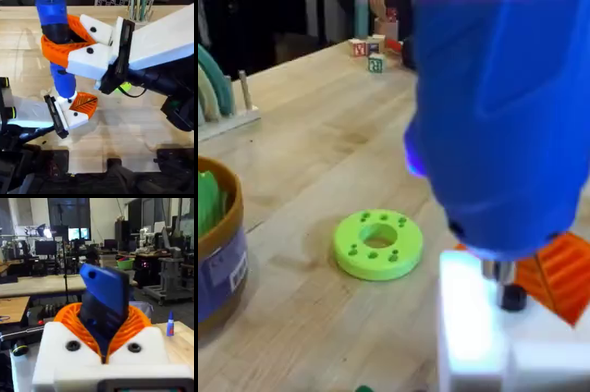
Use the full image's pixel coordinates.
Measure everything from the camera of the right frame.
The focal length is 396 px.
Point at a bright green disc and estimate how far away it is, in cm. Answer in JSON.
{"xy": [378, 242], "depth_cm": 40.5}
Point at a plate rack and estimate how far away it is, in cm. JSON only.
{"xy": [217, 127], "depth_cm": 55.2}
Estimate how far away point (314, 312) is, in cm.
33.2
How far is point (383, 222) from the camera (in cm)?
40.6
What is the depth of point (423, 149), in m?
0.119
